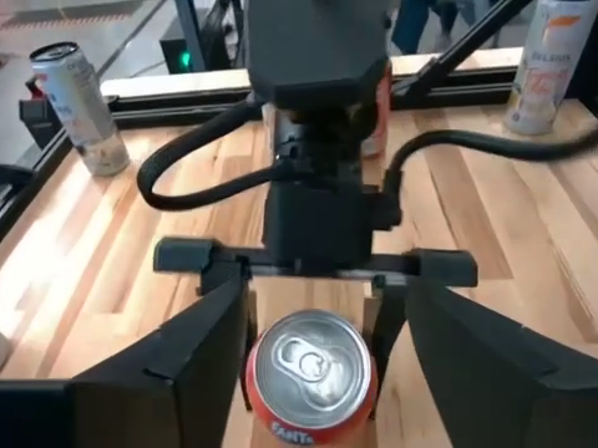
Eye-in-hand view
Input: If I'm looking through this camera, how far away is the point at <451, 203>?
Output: 431 mm.
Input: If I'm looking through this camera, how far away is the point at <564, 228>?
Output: 391 mm.
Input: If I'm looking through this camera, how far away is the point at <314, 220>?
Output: 185 mm.
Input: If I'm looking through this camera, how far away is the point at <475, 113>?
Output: 554 mm.
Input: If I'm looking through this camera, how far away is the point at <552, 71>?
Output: 448 mm.
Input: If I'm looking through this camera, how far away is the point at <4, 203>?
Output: 482 mm.
